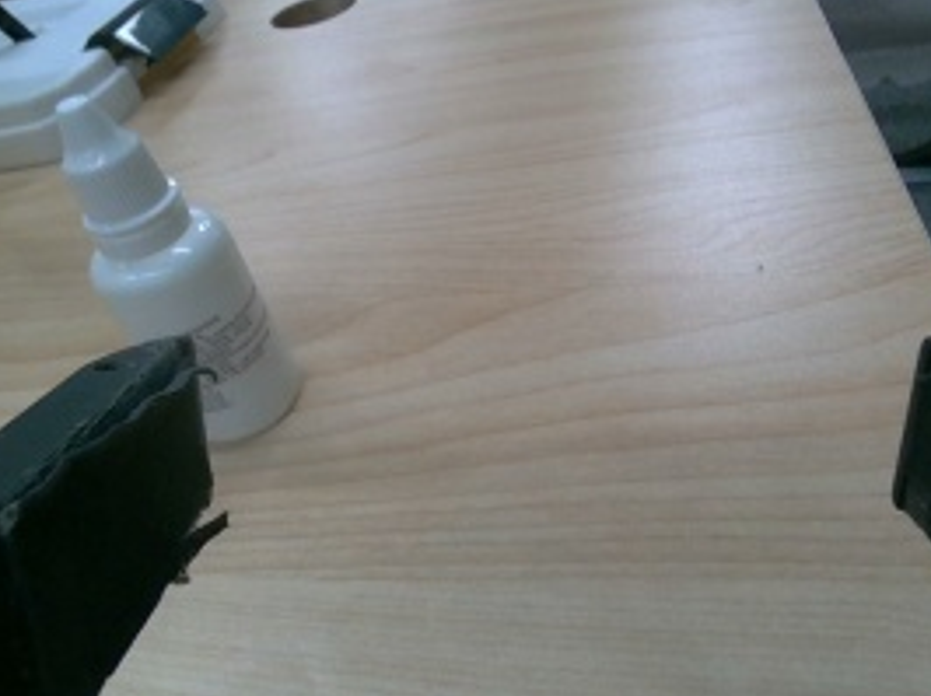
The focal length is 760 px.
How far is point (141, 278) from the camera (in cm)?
15.5
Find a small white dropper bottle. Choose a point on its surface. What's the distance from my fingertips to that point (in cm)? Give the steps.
Where the fingertips would meet: pixel (548, 369), depth ≈ 11.2 cm
Small white dropper bottle: pixel (180, 281), depth ≈ 15.6 cm
Forward = object depth - fingertip depth = 15.6 - 11.2 = 4.4 cm
Right of the fingertips ≈ -7.2 cm
Down from the fingertips ≈ -1.5 cm
Straight-line distance = √(forward² + right² + down²) = √(4.4² + (-7.2)² + (-1.5)²) = 8.6 cm
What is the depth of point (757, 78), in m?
0.27
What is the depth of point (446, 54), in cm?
34.1
